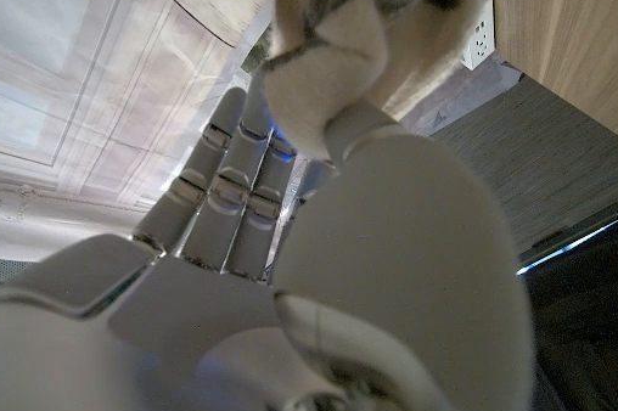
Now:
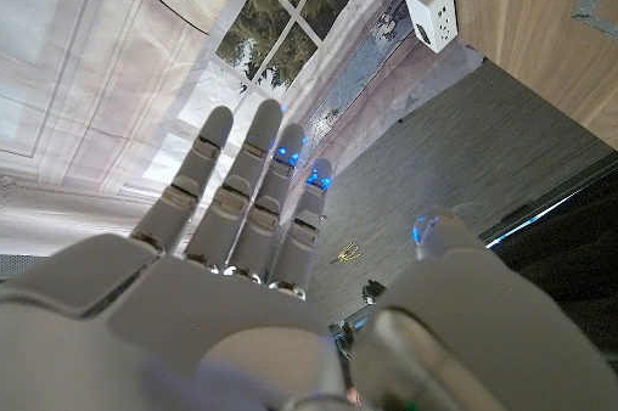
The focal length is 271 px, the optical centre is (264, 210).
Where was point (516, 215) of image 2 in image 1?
[548, 243]
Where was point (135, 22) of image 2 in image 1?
[162, 34]
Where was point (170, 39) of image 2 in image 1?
[196, 52]
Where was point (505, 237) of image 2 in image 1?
[535, 266]
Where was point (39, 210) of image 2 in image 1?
[56, 219]
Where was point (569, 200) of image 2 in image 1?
[607, 229]
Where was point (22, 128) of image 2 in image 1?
[44, 137]
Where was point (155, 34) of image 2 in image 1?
[180, 46]
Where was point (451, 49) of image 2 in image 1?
[485, 66]
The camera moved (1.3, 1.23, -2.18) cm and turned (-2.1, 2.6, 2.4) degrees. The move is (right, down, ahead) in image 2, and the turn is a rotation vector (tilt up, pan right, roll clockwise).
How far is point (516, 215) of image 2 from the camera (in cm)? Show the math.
Same point in image 1: (548, 243)
Lens distortion: small
With the camera's turn undone = (548, 243) rotated by (2.1, -2.6, -2.4) degrees = (523, 221)
Shift in x = 523 - 516 = 7 px, too small to triangulate
Depth ≈ 128.1 cm
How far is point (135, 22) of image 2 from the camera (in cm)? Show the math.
Same point in image 1: (162, 34)
Lens distortion: small, but non-square pixels can throw off triangulation
Depth ≈ 34.7 cm
